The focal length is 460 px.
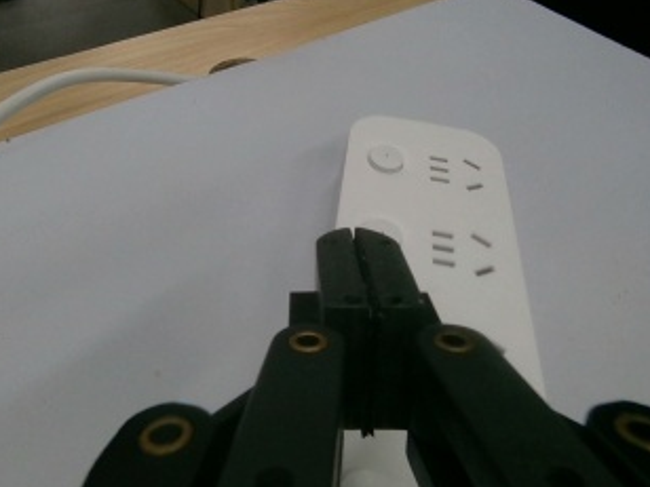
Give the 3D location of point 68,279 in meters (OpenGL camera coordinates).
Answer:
(-0.098, -0.014, -0.170)

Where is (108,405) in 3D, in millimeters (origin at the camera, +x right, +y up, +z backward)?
(-69, -52, -143)

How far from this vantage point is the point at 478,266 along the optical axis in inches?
6.23

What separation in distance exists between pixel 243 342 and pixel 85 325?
0.187ft

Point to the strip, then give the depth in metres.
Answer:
[448,243], 0.163 metres

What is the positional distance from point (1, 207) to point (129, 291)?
7.3 centimetres

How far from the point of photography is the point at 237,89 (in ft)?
0.845

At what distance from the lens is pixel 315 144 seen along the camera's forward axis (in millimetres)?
237

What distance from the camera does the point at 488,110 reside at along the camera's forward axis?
0.275m

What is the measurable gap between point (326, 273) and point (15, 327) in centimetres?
13.0

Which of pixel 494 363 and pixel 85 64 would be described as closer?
pixel 494 363

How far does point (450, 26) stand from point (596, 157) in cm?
14.9

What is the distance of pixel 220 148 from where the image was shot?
0.739 ft

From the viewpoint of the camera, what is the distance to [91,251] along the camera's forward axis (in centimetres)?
17.9

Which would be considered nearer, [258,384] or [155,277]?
[258,384]

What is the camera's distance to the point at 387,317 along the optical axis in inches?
3.02

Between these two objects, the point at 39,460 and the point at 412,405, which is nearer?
the point at 412,405

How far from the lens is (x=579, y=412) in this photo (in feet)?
0.534
